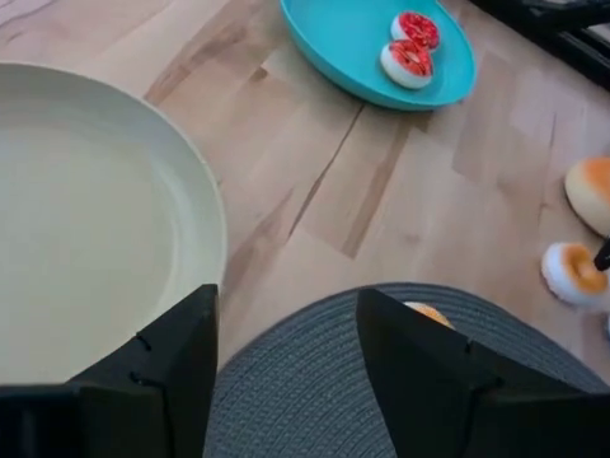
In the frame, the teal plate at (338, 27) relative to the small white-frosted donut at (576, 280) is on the left.
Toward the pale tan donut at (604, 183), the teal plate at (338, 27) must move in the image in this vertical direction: down.
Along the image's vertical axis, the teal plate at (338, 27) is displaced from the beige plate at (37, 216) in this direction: up.
